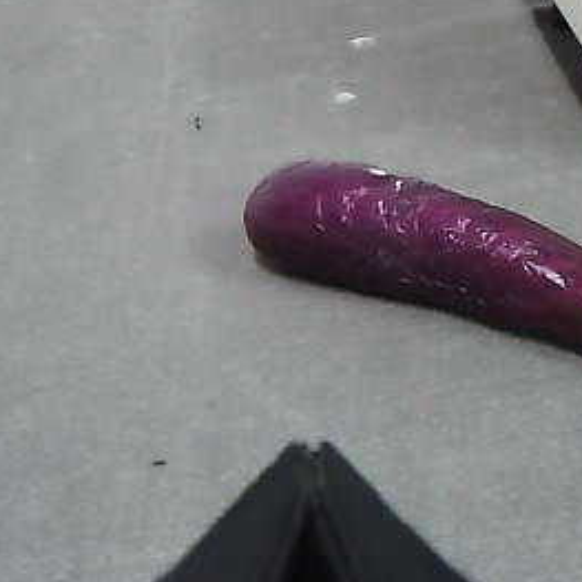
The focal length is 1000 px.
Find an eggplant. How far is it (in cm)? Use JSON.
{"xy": [368, 229], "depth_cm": 34.7}
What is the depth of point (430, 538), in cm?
27.1
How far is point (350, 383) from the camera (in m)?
0.33
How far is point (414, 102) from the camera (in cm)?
50.2
